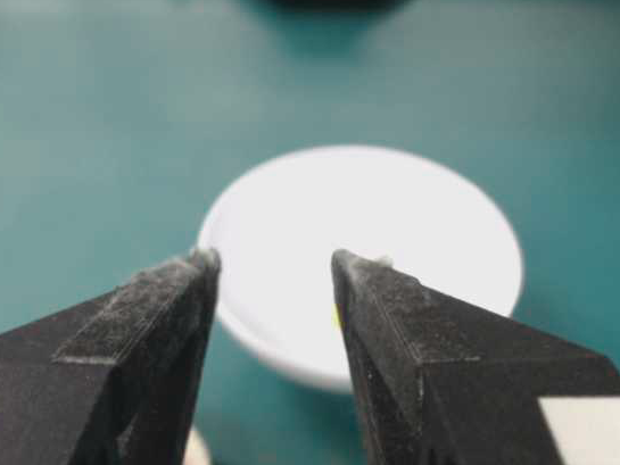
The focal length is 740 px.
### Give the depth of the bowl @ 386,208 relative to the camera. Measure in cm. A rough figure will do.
44cm or so.

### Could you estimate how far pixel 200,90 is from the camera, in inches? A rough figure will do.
23in or so.

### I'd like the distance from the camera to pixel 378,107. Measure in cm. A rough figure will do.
58cm from the camera.

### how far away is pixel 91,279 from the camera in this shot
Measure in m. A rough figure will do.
Maybe 0.43m.

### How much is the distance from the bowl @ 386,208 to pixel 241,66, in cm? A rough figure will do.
Close to 24cm.

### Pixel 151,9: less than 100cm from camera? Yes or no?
Yes

